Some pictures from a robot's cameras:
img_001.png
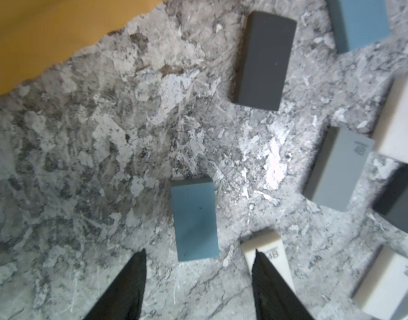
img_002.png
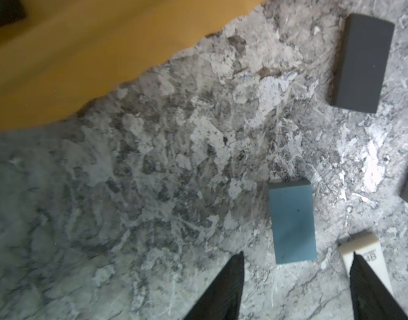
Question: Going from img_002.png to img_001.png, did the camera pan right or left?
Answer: Right

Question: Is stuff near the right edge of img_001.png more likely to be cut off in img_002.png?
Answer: Yes

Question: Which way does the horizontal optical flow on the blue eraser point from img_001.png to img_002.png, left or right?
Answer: Right

